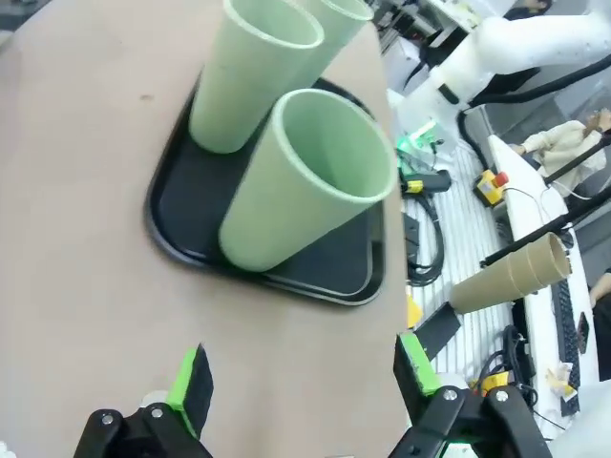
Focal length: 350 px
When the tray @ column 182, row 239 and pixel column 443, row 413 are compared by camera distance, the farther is the tray @ column 182, row 239.
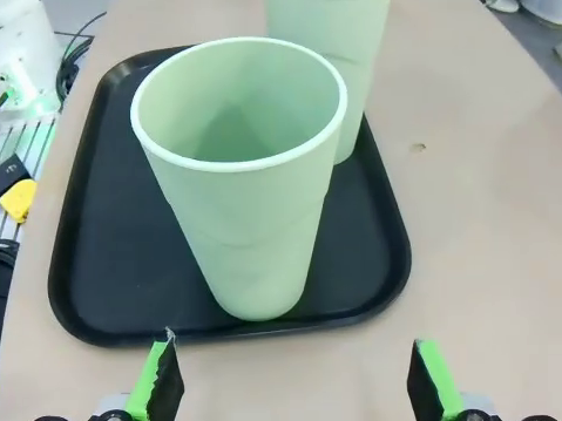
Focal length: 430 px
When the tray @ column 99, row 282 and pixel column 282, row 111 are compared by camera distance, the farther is the tray @ column 99, row 282.
